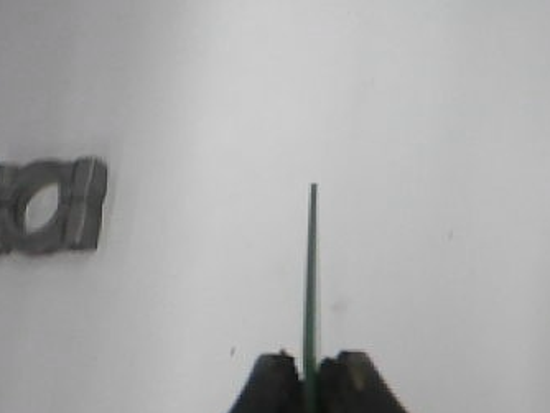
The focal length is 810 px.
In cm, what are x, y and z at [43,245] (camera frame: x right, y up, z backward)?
(-9.5, -1.6, -33.7)

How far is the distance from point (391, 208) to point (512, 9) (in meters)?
0.092

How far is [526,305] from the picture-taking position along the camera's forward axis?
0.270 meters

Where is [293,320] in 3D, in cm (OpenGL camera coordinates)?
(0.7, -4.2, -29.8)

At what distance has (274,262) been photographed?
309 mm

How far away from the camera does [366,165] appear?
12.20 inches

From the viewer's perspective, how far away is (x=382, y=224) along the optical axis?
0.299 meters

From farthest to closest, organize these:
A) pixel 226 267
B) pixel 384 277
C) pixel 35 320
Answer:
pixel 35 320 → pixel 226 267 → pixel 384 277

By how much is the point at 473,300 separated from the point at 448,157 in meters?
0.056

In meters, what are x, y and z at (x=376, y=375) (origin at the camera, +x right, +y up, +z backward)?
(0.014, -0.024, -0.114)

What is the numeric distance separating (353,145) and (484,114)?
51 millimetres

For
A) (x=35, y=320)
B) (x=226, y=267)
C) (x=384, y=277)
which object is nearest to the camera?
(x=384, y=277)

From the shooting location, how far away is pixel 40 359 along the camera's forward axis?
329 mm

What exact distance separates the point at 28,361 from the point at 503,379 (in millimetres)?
187

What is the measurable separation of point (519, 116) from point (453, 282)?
0.067 meters

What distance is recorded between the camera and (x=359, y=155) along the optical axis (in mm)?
312

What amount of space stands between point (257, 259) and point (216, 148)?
54 mm

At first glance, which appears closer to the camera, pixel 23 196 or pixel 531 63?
pixel 531 63

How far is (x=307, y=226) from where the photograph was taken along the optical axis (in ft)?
1.016

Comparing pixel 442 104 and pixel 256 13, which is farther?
pixel 256 13

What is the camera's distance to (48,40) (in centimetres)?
39.1

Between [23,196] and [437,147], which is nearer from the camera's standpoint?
[437,147]

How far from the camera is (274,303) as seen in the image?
0.303 m
